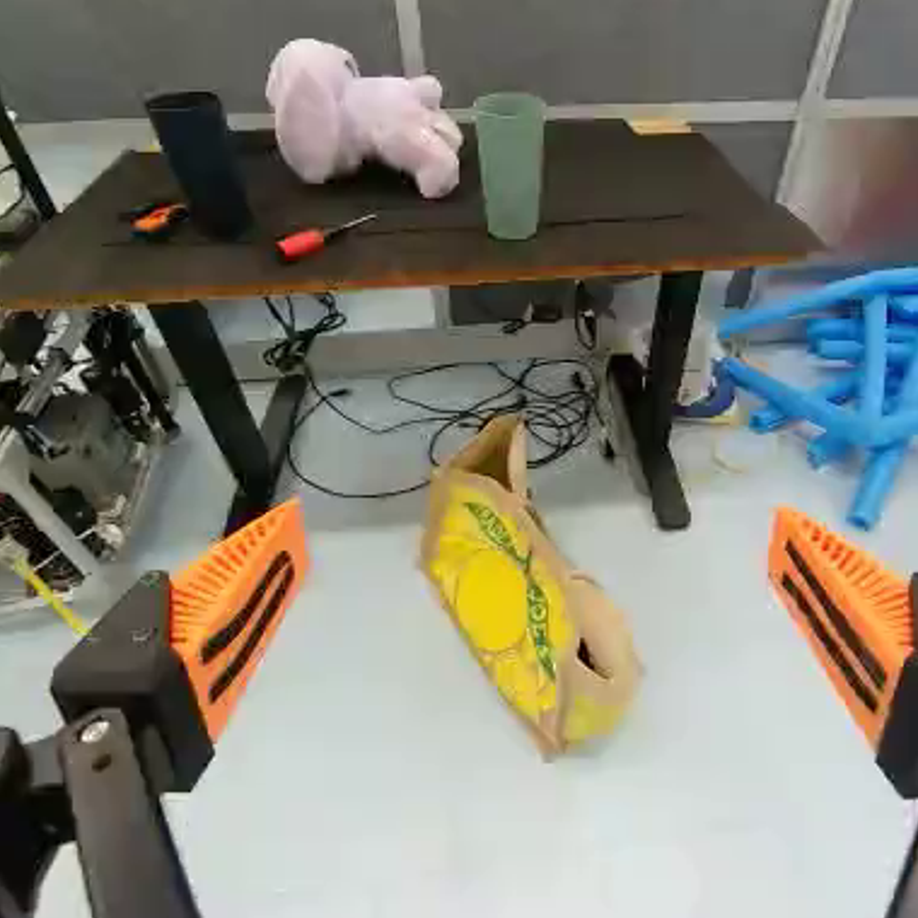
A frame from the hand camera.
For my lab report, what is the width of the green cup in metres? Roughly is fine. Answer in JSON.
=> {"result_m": 0.08}
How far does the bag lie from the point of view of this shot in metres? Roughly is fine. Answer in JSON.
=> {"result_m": 0.86}
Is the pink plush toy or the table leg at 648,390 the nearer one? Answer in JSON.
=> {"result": "pink plush toy"}
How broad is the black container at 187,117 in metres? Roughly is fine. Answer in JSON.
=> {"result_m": 0.08}
